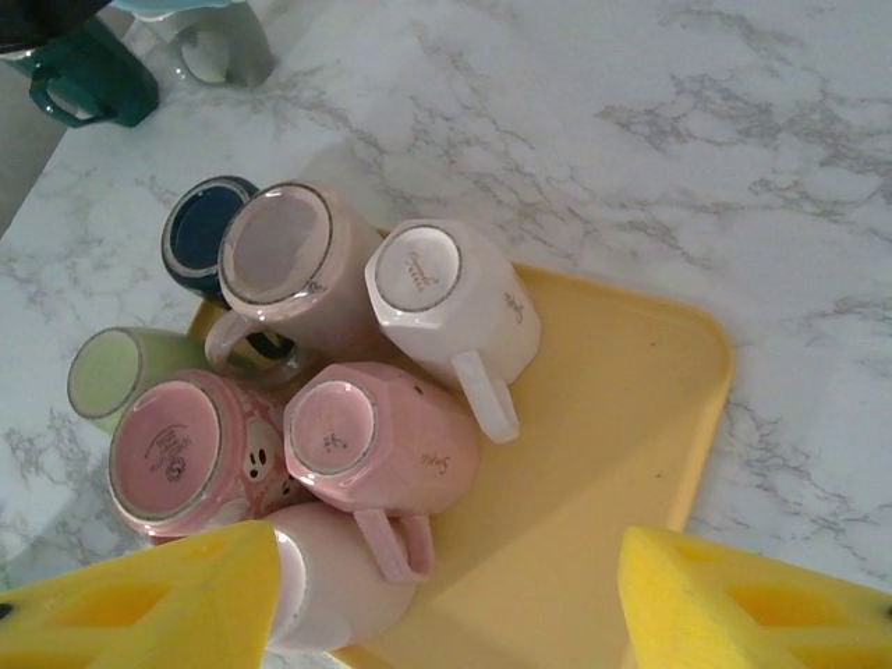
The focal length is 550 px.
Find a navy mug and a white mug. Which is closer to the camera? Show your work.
Navy mug: pixel (200, 219), depth ≈ 36.6 cm
White mug: pixel (450, 300), depth ≈ 25.9 cm
Compare the depths: 25.9 < 36.6
Closer to the camera: white mug
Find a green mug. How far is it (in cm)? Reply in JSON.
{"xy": [85, 68], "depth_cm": 48.0}
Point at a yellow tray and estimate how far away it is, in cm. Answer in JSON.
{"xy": [620, 396], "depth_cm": 32.7}
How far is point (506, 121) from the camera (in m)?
0.413
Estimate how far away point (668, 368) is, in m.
0.323
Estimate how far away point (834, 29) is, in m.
0.353
